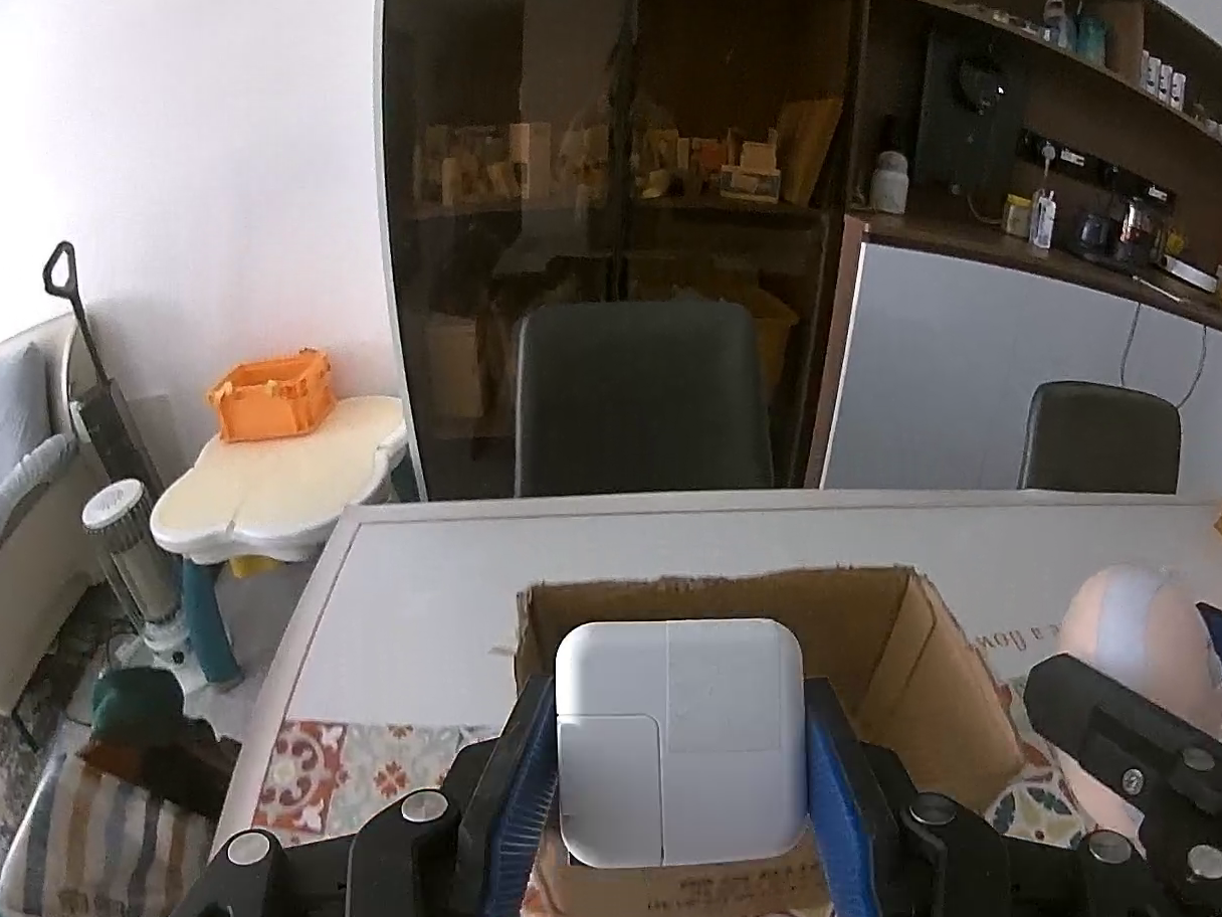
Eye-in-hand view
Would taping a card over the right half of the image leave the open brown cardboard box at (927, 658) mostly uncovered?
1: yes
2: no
2
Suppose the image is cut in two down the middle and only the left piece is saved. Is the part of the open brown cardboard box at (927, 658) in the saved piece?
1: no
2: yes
1
